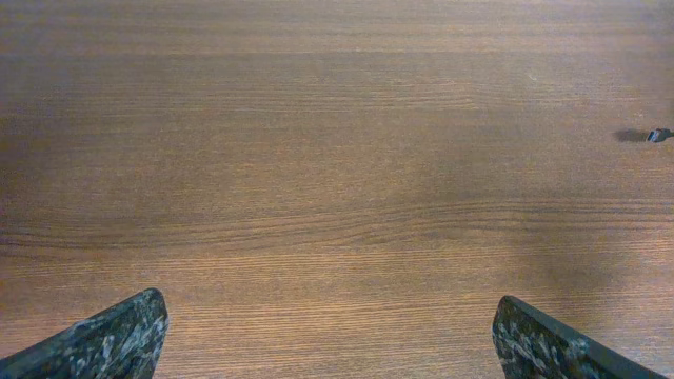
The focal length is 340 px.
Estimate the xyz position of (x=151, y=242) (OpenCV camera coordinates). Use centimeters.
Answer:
(-17.7, 5.0, 32.2)

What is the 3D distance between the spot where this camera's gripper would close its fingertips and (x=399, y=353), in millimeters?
225

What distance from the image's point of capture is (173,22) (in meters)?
0.479

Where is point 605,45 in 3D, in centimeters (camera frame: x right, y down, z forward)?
(40.0, -21.6, 50.6)

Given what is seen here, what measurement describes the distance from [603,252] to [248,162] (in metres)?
0.380

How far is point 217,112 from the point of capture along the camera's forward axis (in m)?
0.404

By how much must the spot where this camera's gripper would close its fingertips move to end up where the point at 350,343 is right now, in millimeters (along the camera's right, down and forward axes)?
(11, 97, 194)

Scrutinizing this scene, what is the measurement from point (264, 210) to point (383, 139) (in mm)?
158

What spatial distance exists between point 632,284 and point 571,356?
1.177 feet

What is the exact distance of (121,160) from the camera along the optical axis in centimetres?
36.4

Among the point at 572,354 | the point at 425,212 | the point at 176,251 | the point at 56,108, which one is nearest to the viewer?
the point at 572,354

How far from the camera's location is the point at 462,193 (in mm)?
368

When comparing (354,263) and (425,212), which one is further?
(425,212)

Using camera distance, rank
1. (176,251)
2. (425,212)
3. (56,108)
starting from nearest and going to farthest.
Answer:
(176,251), (425,212), (56,108)

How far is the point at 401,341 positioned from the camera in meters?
0.293

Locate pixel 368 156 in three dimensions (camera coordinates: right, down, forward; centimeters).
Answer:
(3.4, -3.8, 38.4)

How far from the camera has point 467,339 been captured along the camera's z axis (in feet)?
0.971

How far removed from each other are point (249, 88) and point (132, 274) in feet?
0.807

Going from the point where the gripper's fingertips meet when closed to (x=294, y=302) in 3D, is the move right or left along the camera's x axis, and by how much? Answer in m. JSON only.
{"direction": "left", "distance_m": 0.038}

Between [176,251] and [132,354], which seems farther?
[176,251]

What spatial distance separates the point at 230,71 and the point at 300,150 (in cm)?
15.5

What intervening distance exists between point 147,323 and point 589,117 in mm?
523

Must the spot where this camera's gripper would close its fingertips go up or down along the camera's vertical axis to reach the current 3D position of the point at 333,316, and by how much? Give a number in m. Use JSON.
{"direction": "down", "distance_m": 0.077}

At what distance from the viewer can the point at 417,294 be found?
1.026 ft

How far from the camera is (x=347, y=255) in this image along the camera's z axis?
1.072 feet

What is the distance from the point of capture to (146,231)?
12.90 inches

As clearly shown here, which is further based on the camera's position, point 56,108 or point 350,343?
point 56,108
